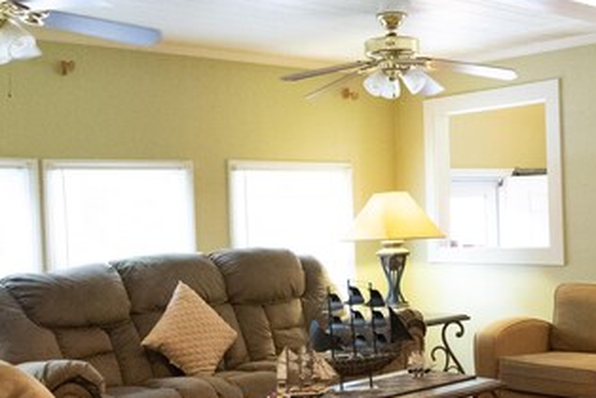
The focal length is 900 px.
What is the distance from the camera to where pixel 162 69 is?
6064mm

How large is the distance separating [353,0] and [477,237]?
3.70m

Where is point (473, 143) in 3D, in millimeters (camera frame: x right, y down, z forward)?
(1582, -506, 8031)

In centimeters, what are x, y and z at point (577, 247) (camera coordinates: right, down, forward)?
(192, 33, 599)

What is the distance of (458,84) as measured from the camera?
685 centimetres

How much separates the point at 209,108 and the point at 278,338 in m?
1.75

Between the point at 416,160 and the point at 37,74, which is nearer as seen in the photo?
the point at 37,74

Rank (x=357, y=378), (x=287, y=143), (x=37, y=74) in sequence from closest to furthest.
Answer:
(x=357, y=378)
(x=37, y=74)
(x=287, y=143)

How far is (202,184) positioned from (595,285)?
269cm

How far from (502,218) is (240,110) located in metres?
2.96

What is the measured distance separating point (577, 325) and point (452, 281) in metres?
1.67

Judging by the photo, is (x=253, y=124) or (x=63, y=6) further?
(x=253, y=124)

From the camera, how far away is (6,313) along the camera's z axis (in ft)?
14.7

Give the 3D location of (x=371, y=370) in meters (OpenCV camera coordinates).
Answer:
(0.33, 0.79, 4.06)

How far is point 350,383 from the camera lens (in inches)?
169

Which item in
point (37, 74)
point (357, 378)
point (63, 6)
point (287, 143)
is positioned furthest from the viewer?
point (287, 143)

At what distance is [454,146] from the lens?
7.97m

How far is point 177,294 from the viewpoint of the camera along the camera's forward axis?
5.02m

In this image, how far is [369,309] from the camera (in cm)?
423

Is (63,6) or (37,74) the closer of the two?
(63,6)

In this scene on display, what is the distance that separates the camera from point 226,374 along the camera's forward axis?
477 centimetres

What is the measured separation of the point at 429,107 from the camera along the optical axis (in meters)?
7.01

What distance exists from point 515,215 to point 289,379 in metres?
4.77
